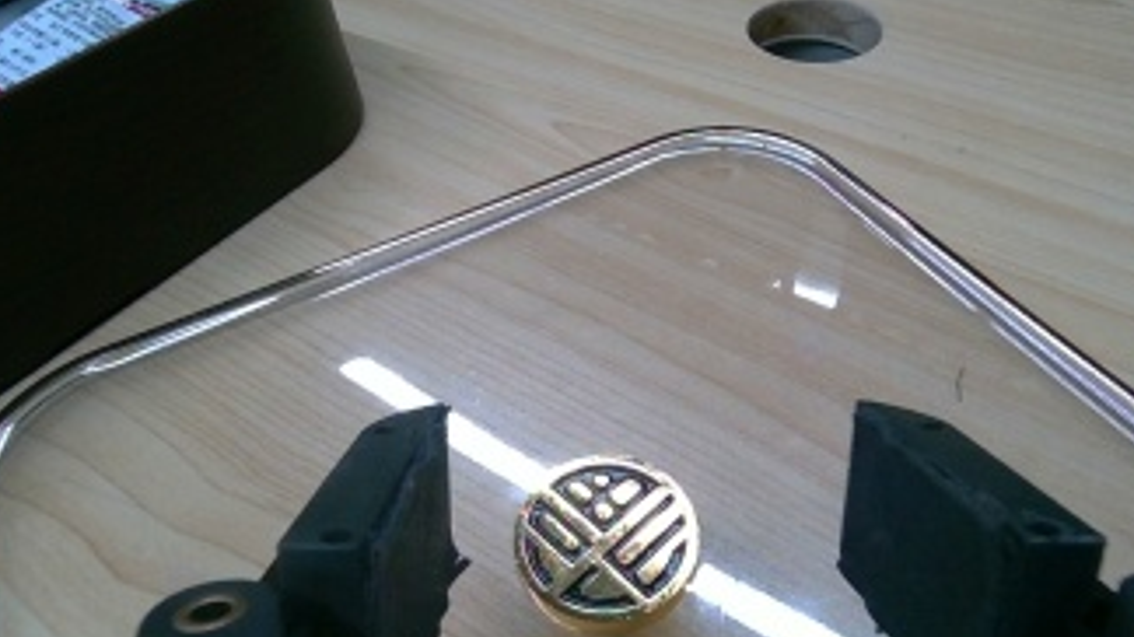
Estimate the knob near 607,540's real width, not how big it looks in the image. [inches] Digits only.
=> 1.2
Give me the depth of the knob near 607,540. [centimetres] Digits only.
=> 13.2
